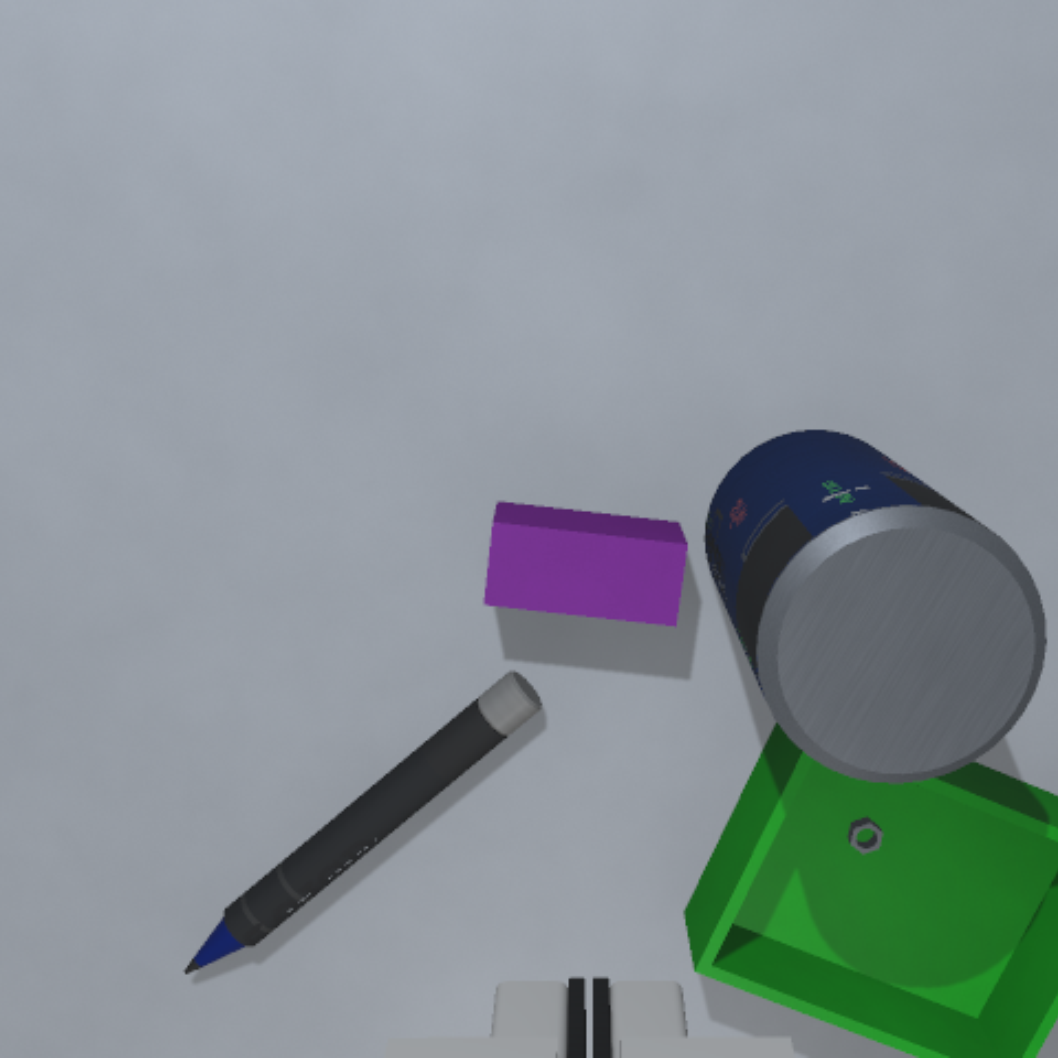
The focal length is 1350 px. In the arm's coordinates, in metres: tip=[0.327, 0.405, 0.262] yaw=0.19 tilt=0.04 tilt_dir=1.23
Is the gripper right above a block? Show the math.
Block: at (585, 563)
Going straight down, the gripper lands at: (573, 587)
Error right in the picture ≈ 0.003 m
Error up in the picture ≈ 0.007 m
Picture right, in the arm's axes = (cos(yaw), sin(yaw)) = (cos(0.19), sin(0.19)) = (0.982, 0.189)
Picture up, in the arm's axes = (-sin(yaw), cos(yaw)) = (-0.189, 0.982)
Move = error right · picture right + error up · picture up = 0.003 · (0.982, 0.189) + 0.007 · (-0.189, 0.982) = (0.002, 0.007) m
Goal = tip + move = (0.327, 0.405) + (0.002, 0.007) = (0.329, 0.412) m
Length of the move = √(0.002² + 0.007²) = 0.007 m
Lined up (within 0.02 m)? 0.007 < 0.02, so yes
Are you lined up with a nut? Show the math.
Nut: at (869, 843)
Going straight down, the gripper lands at: (573, 587)
Error right in the picture ≈ 0.096 m
Error up in the picture ≈ -0.094 m
Picture right, in the arm's axes = (cos(yaw), sin(yaw)) = (cos(0.19), sin(0.19)) = (0.982, 0.189)
Picture up, in the arm's axes = (-sin(yaw), cos(yaw)) = (-0.189, 0.982)
Move = error right · picture right + error up · picture up = 0.096 · (0.982, 0.189) + (-0.094) · (-0.189, 0.982) = (0.112, -0.074) m
Goal = tip + move = (0.327, 0.405) + (0.112, -0.074) = (0.439, 0.331) m
Length of the move = √(0.112² + (-0.074)²) = 0.134 m
Lined up (within 0.02 m)? 0.134 ≥ 0.02, so no
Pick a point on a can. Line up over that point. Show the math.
Can: at (871, 609)
Going straight down, the gripper lands at: (573, 587)
Error right in the picture ≈ 0.066 m
Error up in the picture ≈ 0.019 m
Picture right, in the arm's axes = (cos(yaw), sin(yaw)) = (cos(0.19), sin(0.19)) = (0.982, 0.189)
Picture up, in the arm's axes = (-sin(yaw), cos(yaw)) = (-0.189, 0.982)
Move = error right · picture right + error up · picture up = 0.066 · (0.982, 0.189) + 0.019 · (-0.189, 0.982) = (0.061, 0.031) m
Goal = tip + move = (0.327, 0.405) + (0.061, 0.031) = (0.388, 0.436) m
Length of the move = √(0.061² + 0.031²) = 0.068 m
Lined up to begin with (within 0.02 m)? 0.068 ≥ 0.02, so no
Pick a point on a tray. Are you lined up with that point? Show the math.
Tray: at (913, 909)
Going straight down, the gripper lands at: (573, 587)
Error right in the picture ≈ 0.111 m
Error up in the picture ≈ -0.119 m
Picture right, in the arm's axes = (cos(yaw), sin(yaw)) = (cos(0.19), sin(0.19)) = (0.982, 0.189)
Picture up, in the arm's axes = (-sin(yaw), cos(yaw)) = (-0.189, 0.982)
Move = error right · picture right + error up · picture up = 0.111 · (0.982, 0.189) + (-0.119) · (-0.189, 0.982) = (0.131, -0.096) m
Goal = tip + move = (0.327, 0.405) + (0.131, -0.096) = (0.458, 0.309) m
Length of the move = √(0.131² + (-0.096)²) = 0.162 m
Lined up (within 0.02 m)? 0.162 ≥ 0.02, so no
